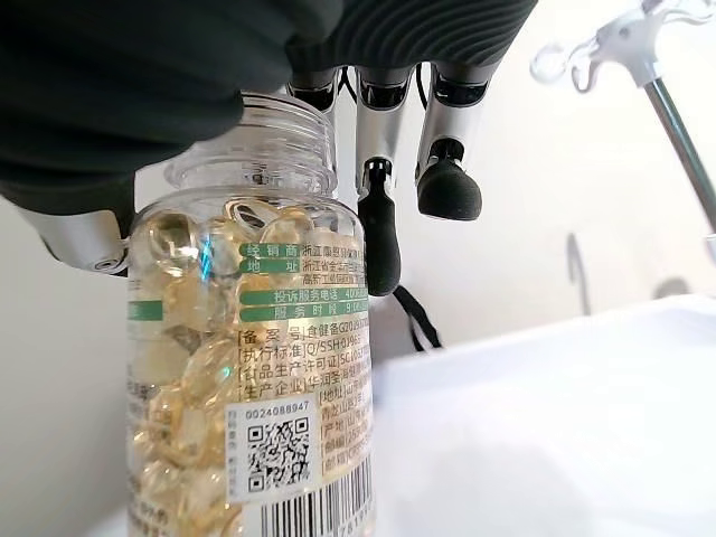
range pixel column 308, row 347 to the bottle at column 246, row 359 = 14 mm
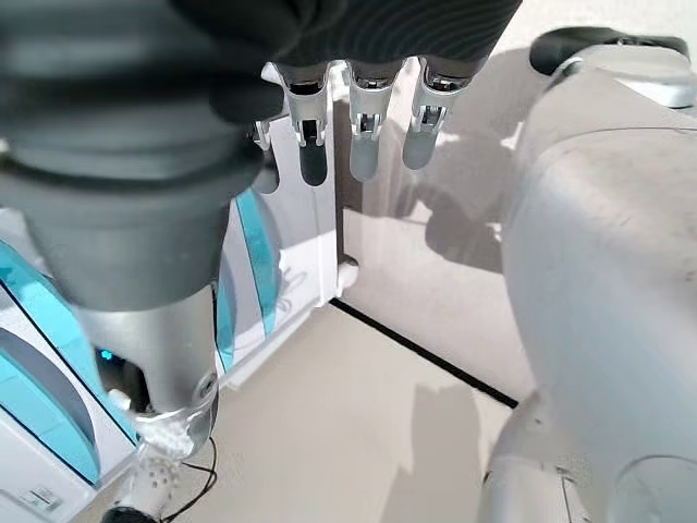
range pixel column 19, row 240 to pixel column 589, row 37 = 850 mm
